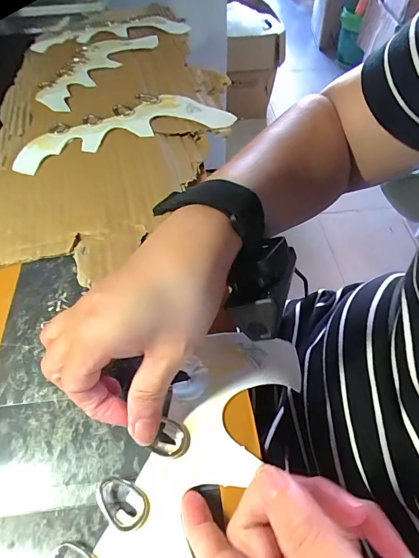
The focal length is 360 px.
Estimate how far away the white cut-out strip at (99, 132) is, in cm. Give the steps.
Opposite edges: (12, 165), (231, 113)
Physical span ≈ 25.3 cm
Span in the image = √((231 − 12)² + (165 − 113)²) = 225 px
Depth = focal length × physical span ÷ span in the image = 360 × 25.3 ÷ 225 = 40.5 cm
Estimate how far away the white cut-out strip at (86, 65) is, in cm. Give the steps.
Opposite edges: (51, 110), (153, 35)
Physical span ≈ 17.0 cm
Span in the image = √((153 − 51)² + (110 − 35)²) = 127 px
Depth = focal length × physical span ÷ span in the image = 360 × 17.0 ÷ 127 = 48.2 cm
